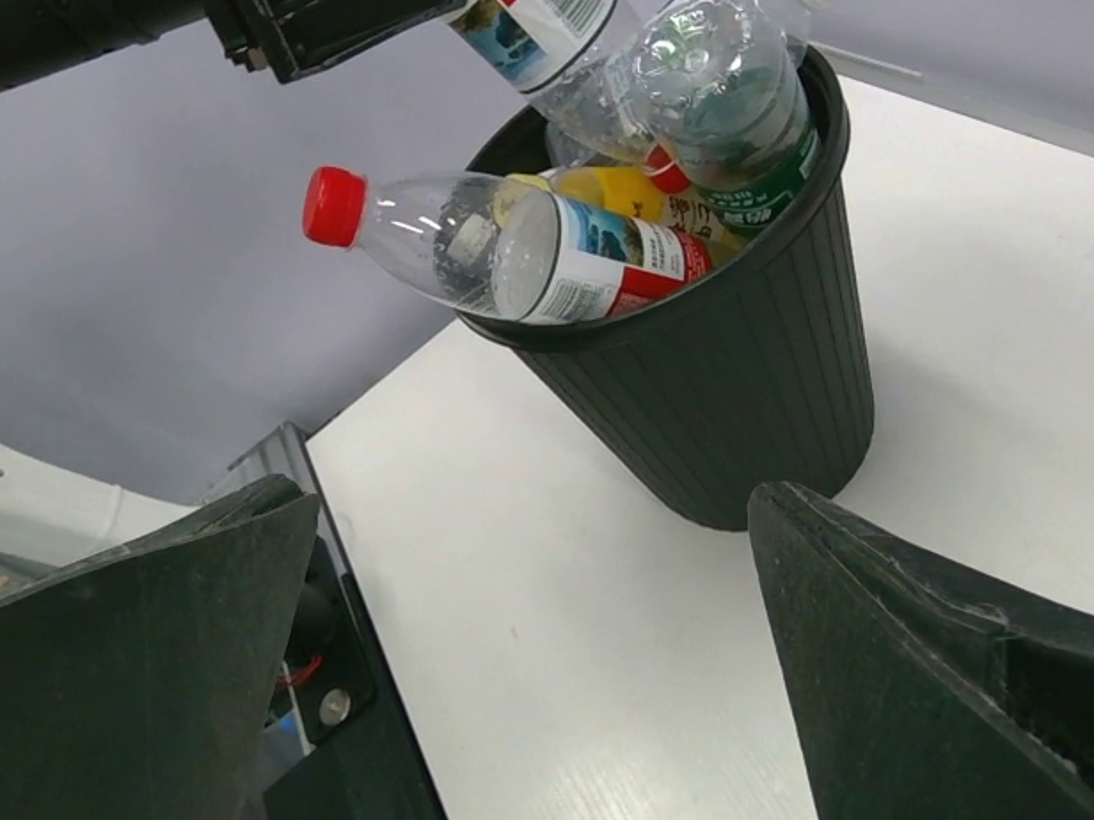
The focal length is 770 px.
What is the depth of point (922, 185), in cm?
66.6
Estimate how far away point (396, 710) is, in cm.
61.0
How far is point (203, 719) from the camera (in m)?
0.102
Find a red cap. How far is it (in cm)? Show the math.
Location: (336, 189)
Edge pixels: (327, 243), (342, 168)
Size in the image = sqrt((342 - 327)^2 + (243 - 168)^2) = 76 px
Physical size ≈ 3.1 cm
Depth = focal length * physical size / size in the image = 770 * 3.1 / 76 = 31.4 cm
